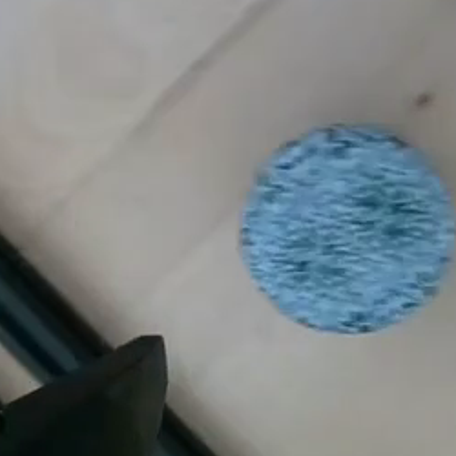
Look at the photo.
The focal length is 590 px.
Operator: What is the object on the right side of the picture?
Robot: It is a round, flat-looking object with a speckled blue and white surface.
Operator: What's the actual width across the speckled blue round candle tin at [349, 230] in mm? Format: JSON
Robot: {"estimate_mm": 60}
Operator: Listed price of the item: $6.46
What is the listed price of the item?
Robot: $6.46
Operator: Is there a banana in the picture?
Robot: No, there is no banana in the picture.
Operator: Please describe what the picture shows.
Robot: The picture shows a round, speckled blue object on a pale wooden surface, with dark gripper parts visible at the lower left.
